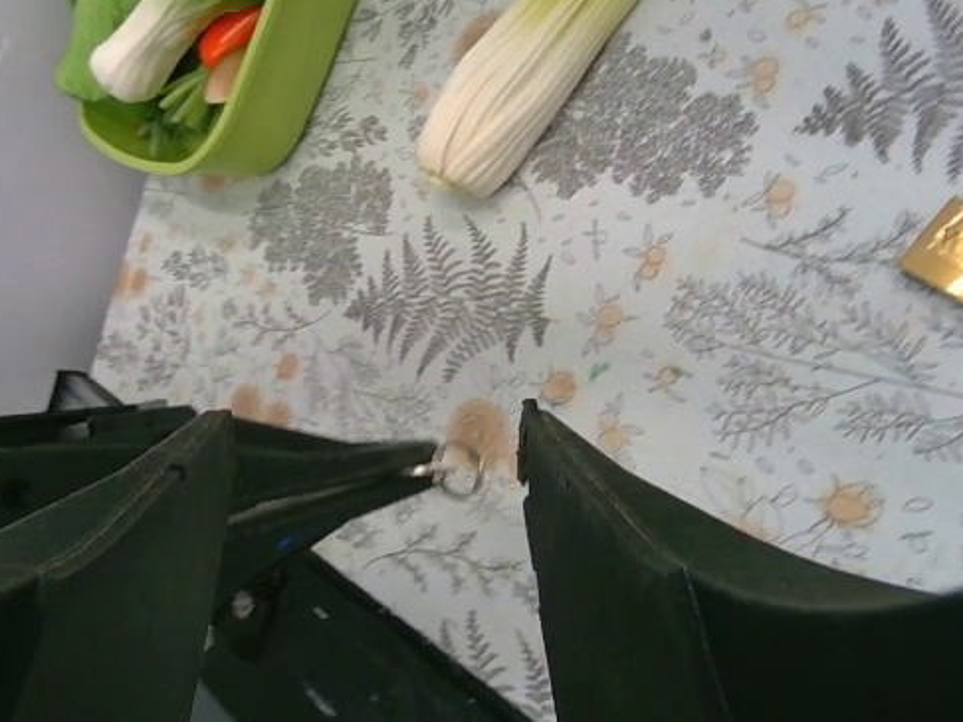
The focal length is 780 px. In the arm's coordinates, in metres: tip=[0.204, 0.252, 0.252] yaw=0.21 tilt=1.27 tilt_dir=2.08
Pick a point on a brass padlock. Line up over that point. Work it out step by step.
Brass padlock: pixel (962, 254)
Going straight down, the gripper lands at: (783, 491)
Offset right in the image ≈ 0.075 m
Offset up in the image ≈ 0.079 m
Image right, in the arm's axes = (cos(yaw), sin(yaw)) = (cos(0.21), sin(0.21)) = (0.978, 0.208)
Image up, in the arm's axes = (-sin(yaw), cos(yaw)) = (-0.208, 0.978)
Move = offset right × image right + offset up × image up = 0.075 × (0.978, 0.208) + 0.079 × (-0.208, 0.978) = (0.057, 0.093) m
Target = tip + move = (0.204, 0.252) + (0.057, 0.093) = (0.261, 0.345) m
Distance to move = √(0.057² + 0.093²) = 0.109 m
Lined up to begin with (within 0.02 m)? 0.109 ≥ 0.02, so no
